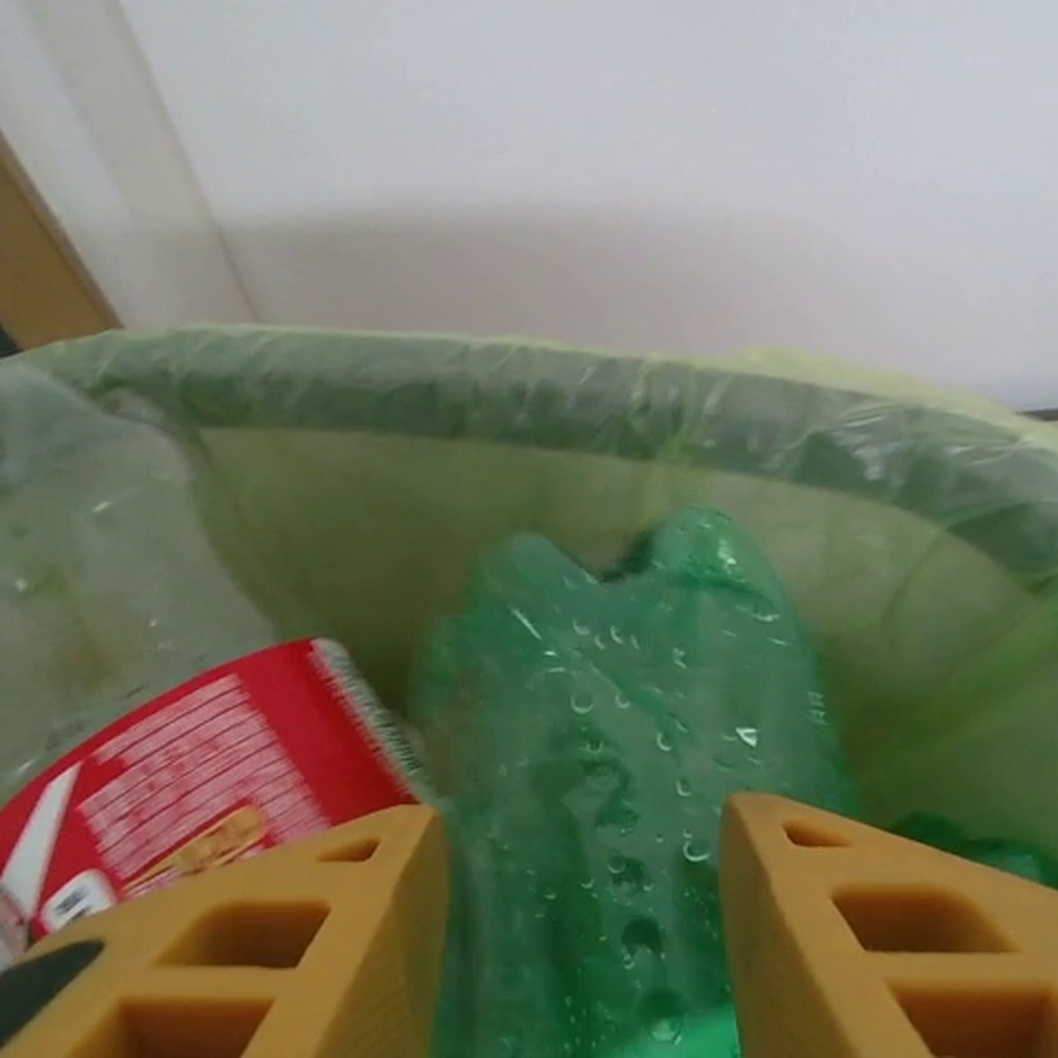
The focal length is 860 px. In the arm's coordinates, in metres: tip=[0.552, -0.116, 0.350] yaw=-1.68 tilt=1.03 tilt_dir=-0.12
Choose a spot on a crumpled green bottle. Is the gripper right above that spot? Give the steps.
Crumpled green bottle: at (622, 706)
Spot straight below the gripper: (572, 870)
Gap right in the image ~ 0.007 m
Gap up in the image ~ 0.023 m
Image right, in the arm's axes = (cos(yaw), sin(yaw)) = (cos(-1.68), sin(-1.68)) = (-0.109, -0.994)
Image up, in the arm's axes = (-sin(yaw), cos(yaw)) = (0.994, -0.109)
Move = gap right * image right + gap up * image up = 0.007 * (-0.109, -0.994) + 0.023 * (0.994, -0.109) = (0.022, -0.009) m
Target = tip + move = (0.552, -0.116) + (0.022, -0.009) = (0.574, -0.125) m
Length of the move = sqrt(0.022**2 + (-0.009)**2) = 0.024 m
Lined up (within 0.02 m)? 0.024 >= 0.02, so no
